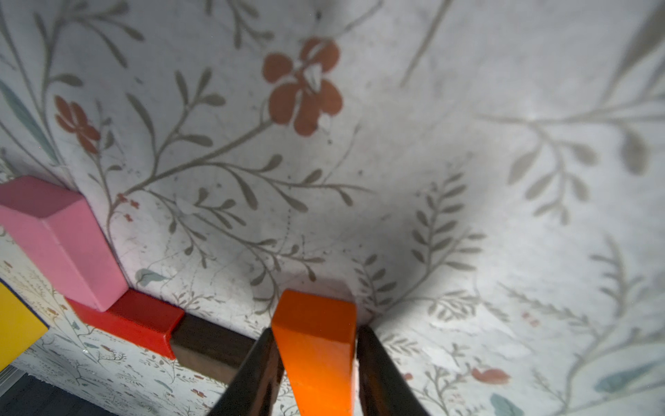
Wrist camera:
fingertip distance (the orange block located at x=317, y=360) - 9 millimeters
